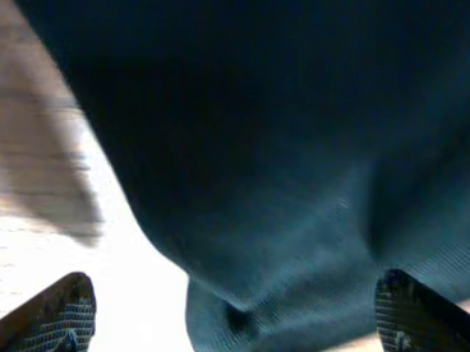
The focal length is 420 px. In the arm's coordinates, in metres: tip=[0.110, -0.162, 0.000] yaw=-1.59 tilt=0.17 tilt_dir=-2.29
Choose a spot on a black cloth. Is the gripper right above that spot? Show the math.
Black cloth: at (354, 79)
Going straight down, the gripper lands at: (230, 274)
Gap right in the image ≈ 0.026 m
Gap up in the image ≈ 0.048 m
Image right, in the arm's axes = (cos(yaw), sin(yaw)) = (cos(-1.59), sin(-1.59)) = (-0.019, -1.000)
Image up, in the arm's axes = (-sin(yaw), cos(yaw)) = (1.000, -0.019)
Move = gap right · image right + gap up · image up = 0.026 · (-0.019, -1.000) + 0.048 · (1.000, -0.019) = (0.048, -0.027) m
New position = tip + move = (0.110, -0.162) + (0.048, -0.027) = (0.158, -0.189) m
Distance to move = √(0.048² + (-0.027)²) = 0.055 m
Lined up (within 0.02 m)? 0.055 ≥ 0.02, so no
